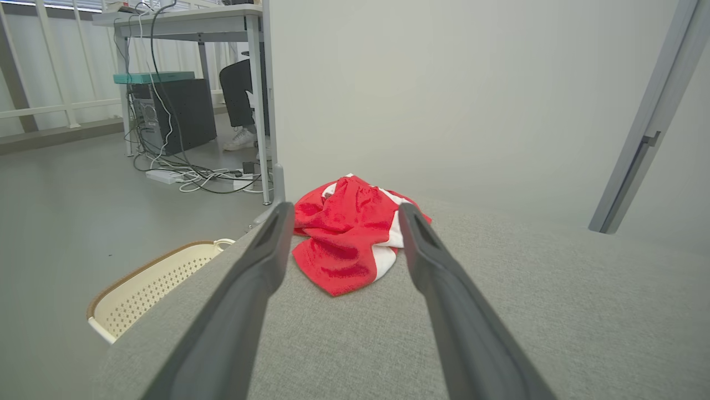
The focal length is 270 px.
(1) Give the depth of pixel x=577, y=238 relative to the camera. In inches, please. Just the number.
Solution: 16
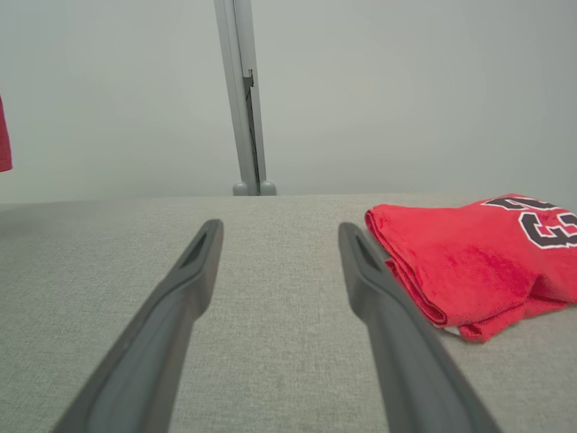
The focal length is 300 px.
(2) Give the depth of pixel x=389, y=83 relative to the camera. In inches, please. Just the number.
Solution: 23
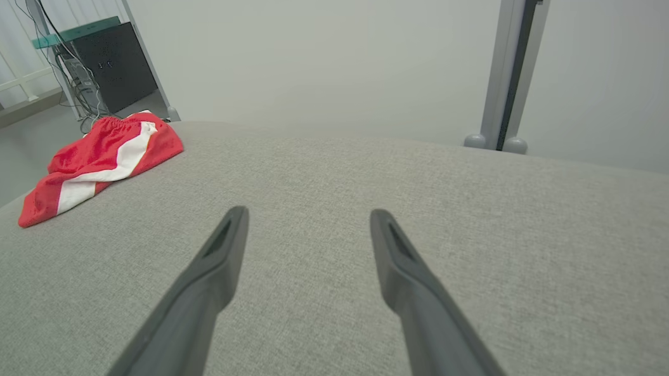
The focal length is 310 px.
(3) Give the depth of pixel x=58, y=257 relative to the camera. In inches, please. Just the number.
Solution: 11
